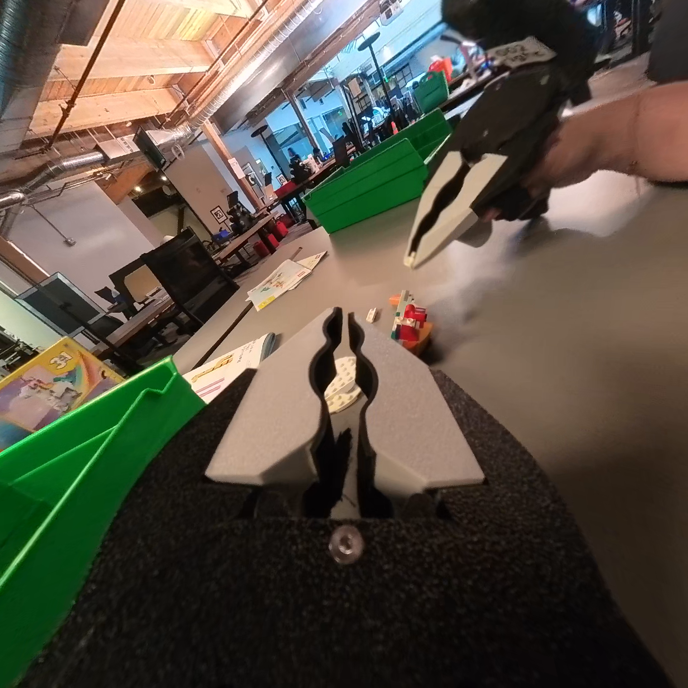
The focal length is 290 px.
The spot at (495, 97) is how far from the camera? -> That's 0.230 m.
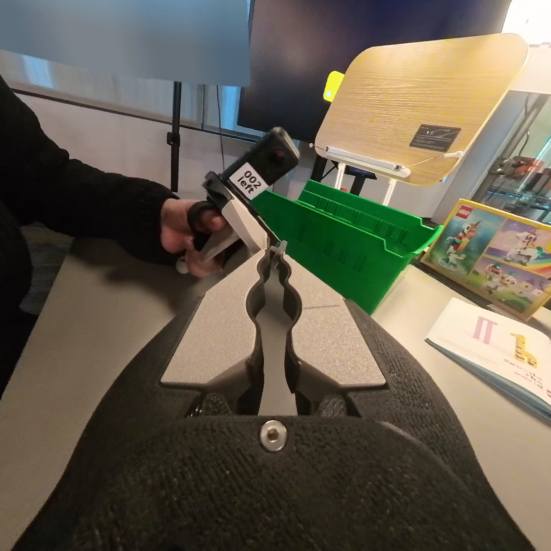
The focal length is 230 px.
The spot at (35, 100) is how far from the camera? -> That's 1.825 m.
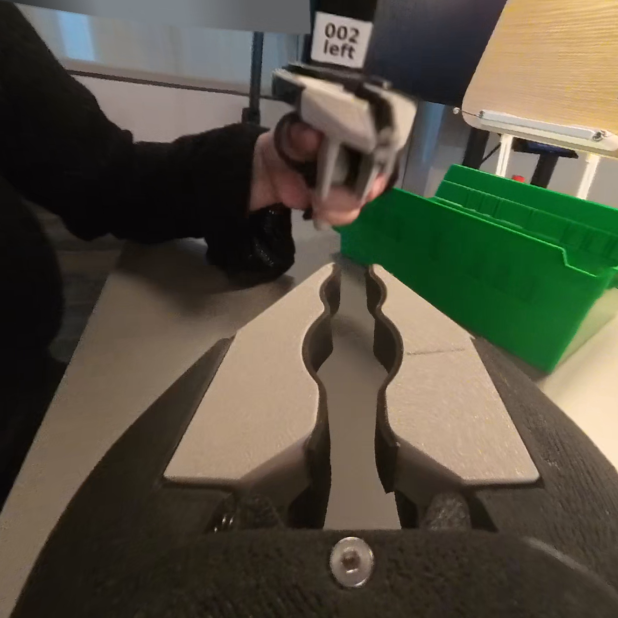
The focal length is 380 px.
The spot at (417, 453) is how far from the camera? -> That's 0.067 m.
